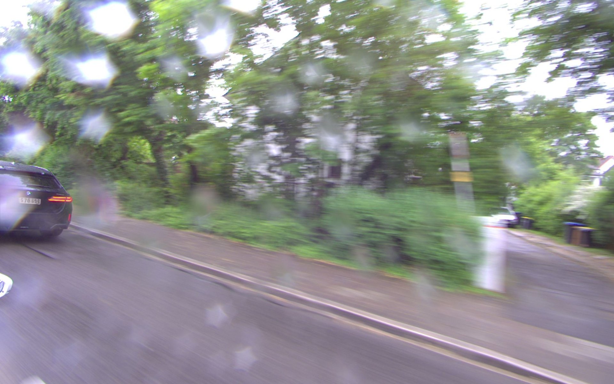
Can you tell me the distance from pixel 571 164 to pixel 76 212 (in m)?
35.4

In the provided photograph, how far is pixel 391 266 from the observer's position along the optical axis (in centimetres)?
709

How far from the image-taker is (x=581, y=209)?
16.3 metres

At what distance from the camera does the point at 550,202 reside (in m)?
20.2

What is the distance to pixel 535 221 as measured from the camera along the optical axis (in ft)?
77.9

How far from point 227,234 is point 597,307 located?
849 cm

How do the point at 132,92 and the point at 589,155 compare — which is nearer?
the point at 132,92

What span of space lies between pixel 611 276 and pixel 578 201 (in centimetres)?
937

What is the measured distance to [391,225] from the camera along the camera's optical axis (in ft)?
21.5

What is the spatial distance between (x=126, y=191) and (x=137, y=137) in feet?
9.51

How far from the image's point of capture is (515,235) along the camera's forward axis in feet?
63.3

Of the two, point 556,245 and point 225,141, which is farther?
point 556,245

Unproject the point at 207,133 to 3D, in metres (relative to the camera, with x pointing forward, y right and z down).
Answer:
(7.91, -2.53, -1.61)

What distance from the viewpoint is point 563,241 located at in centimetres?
1698

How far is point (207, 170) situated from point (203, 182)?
7.72ft

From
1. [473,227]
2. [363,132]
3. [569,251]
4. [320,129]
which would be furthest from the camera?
[569,251]

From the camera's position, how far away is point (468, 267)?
6.07 metres

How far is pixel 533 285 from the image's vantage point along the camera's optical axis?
300 inches

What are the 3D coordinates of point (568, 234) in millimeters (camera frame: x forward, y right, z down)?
(16086, 13233, 1675)

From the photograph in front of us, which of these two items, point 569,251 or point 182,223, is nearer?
point 182,223

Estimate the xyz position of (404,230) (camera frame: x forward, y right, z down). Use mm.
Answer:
(6716, 2042, 609)

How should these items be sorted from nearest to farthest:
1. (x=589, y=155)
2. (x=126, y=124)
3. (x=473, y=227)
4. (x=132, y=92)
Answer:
(x=473, y=227) < (x=132, y=92) < (x=126, y=124) < (x=589, y=155)

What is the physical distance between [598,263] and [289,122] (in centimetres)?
1253
